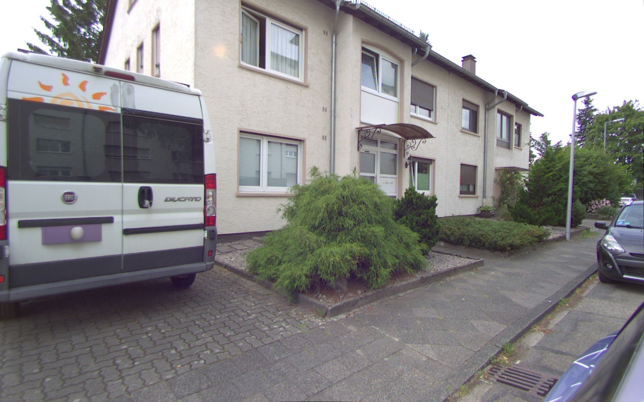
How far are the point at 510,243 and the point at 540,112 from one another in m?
16.9

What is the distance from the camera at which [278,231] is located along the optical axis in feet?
16.7

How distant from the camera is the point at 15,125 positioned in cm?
280

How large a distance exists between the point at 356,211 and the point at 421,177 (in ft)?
29.2

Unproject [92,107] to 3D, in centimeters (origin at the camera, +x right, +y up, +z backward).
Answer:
(-217, 83, -322)

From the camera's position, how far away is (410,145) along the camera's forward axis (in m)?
10.4

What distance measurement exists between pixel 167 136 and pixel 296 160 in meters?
5.23

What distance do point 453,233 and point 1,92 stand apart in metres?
8.29

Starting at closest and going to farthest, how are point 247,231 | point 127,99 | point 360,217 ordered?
point 127,99, point 360,217, point 247,231

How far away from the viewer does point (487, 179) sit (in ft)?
52.4

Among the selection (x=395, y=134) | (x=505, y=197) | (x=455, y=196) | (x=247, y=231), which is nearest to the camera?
(x=247, y=231)

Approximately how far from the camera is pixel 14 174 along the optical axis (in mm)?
2812

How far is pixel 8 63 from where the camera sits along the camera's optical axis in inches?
112

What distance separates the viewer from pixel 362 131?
9.22 m

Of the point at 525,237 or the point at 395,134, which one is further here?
the point at 395,134

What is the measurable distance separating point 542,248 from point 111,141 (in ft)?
31.9

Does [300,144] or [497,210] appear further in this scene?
[497,210]

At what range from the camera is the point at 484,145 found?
52.3 feet

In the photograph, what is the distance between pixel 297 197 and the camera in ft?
17.1

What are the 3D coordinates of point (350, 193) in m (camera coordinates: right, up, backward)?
(0.46, 0.05, -4.63)

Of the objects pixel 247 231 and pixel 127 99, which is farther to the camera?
pixel 247 231

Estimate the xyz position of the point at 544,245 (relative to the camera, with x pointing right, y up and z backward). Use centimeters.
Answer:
(616, -126, -904)

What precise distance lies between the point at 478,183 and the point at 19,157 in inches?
644
